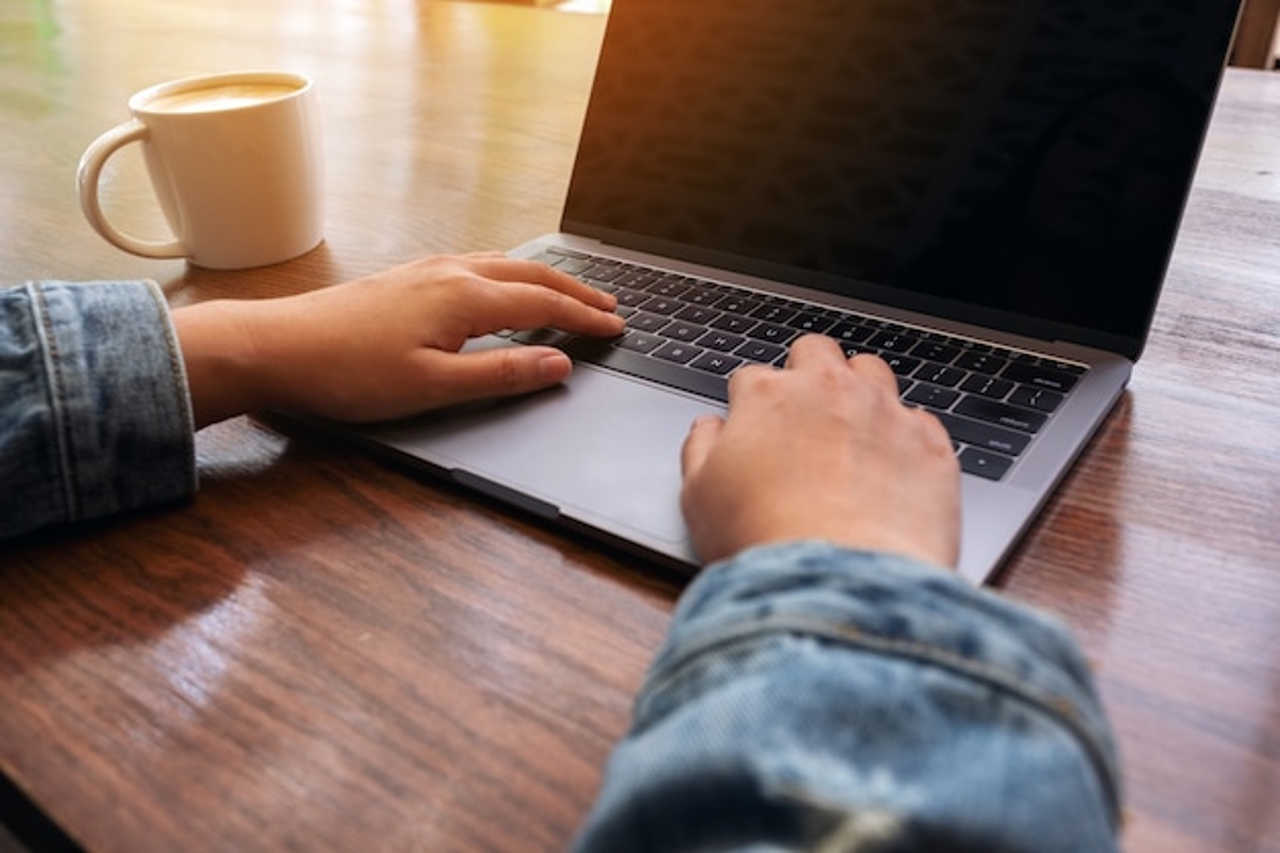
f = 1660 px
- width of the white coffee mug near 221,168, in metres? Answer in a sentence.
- The white coffee mug near 221,168 is roughly 0.122 m across.
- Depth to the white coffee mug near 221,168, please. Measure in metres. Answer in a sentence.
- In camera coordinates, the white coffee mug near 221,168 has a depth of 0.812 m.
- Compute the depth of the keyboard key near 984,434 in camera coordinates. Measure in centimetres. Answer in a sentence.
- The range from the camera to the keyboard key near 984,434 is 61.9 cm.
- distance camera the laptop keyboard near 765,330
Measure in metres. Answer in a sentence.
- The laptop keyboard near 765,330 is at a depth of 0.709 m.
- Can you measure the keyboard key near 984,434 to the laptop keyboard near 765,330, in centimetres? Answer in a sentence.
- A straight line from the keyboard key near 984,434 to the laptop keyboard near 765,330 would be 12.5 cm long.
